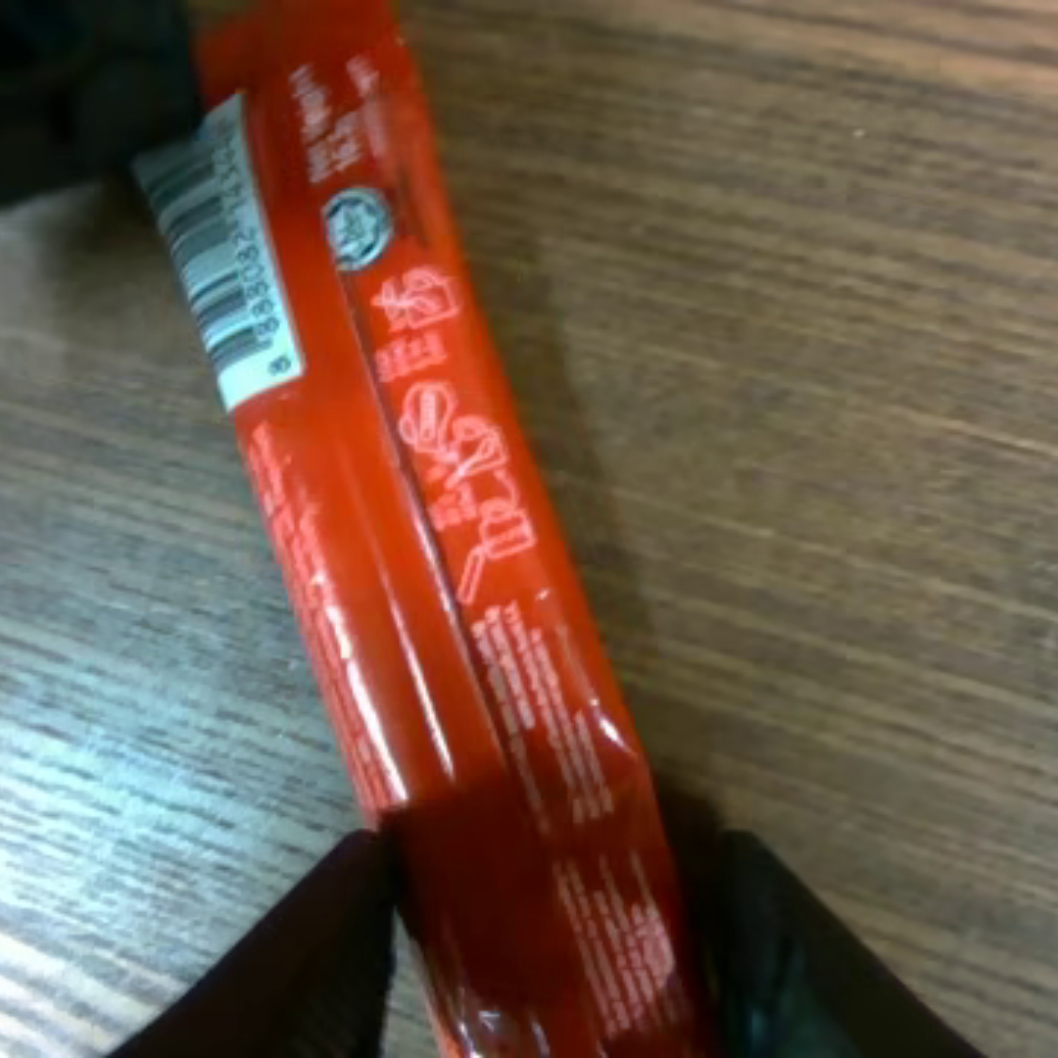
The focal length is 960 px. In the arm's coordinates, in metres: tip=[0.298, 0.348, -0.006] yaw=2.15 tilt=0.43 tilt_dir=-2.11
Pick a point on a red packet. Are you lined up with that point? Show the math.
Red packet: pixel (301, 201)
Where the gripper would land: (553, 875)
Gap right in the image ≈ -0.025 m
Gap up in the image ≈ 0.066 m
Image right, in the arm's axes = (cos(yaw), sin(yaw)) = (cos(2.15), sin(2.15)) = (-0.547, 0.837)
Image up, in the arm's axes = (-sin(yaw), cos(yaw)) = (-0.837, -0.547)
Move = gap right × image right + gap up × image up = -0.025 × (-0.547, 0.837) + 0.066 × (-0.837, -0.547) = (-0.042, -0.057) m
New position = tip + move = (0.298, 0.348) + (-0.042, -0.057) = (0.256, 0.291) m
Distance to move = √((-0.042)² + (-0.057)²) = 0.071 m
Lined up (within 0.02 m)? 0.071 ≥ 0.02, so no
